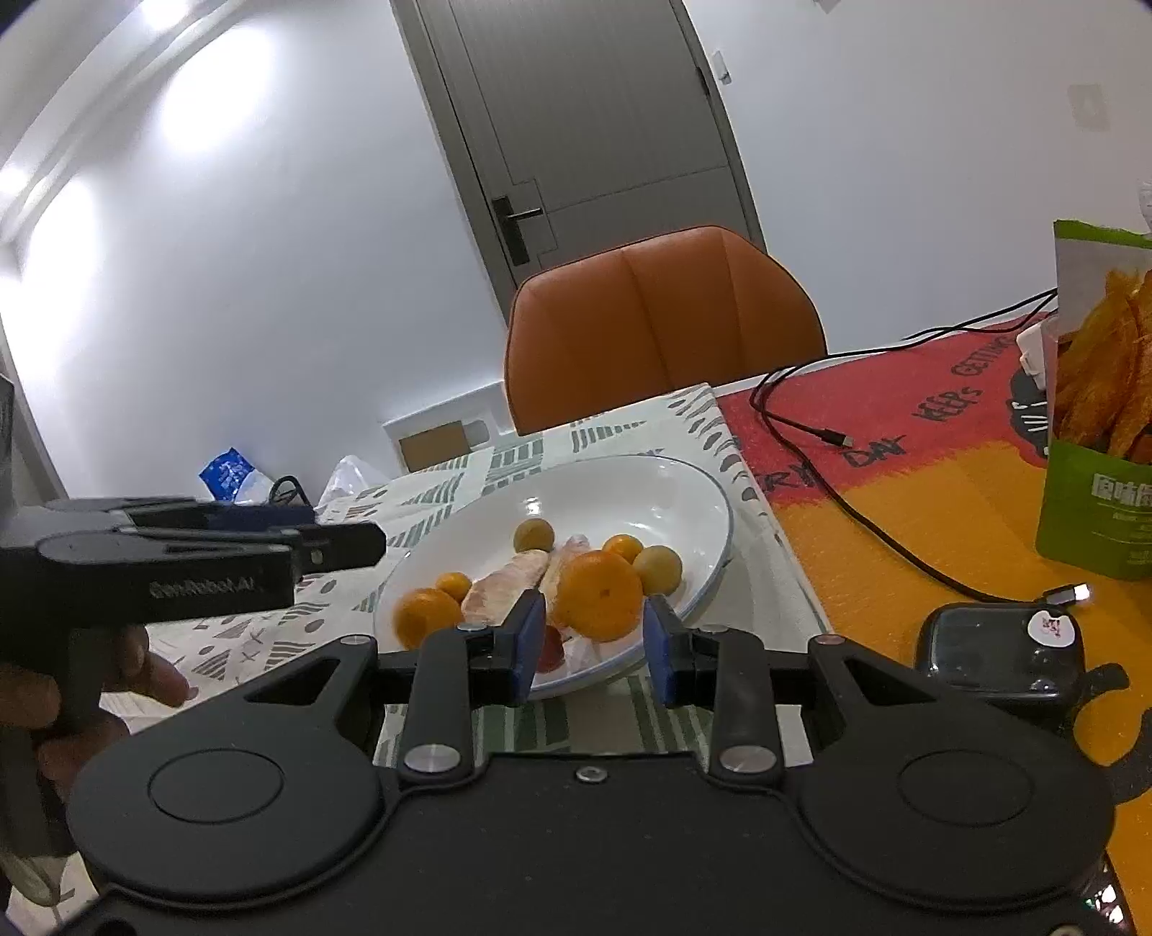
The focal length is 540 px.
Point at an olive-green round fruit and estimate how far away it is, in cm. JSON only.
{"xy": [662, 570], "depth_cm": 26.4}
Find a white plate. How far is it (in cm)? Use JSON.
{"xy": [666, 502], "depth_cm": 31.9}
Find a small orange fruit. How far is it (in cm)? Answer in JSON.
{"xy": [422, 612], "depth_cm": 24.9}
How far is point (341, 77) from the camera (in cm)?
129.7
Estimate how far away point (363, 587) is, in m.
0.384
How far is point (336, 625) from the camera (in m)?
0.352
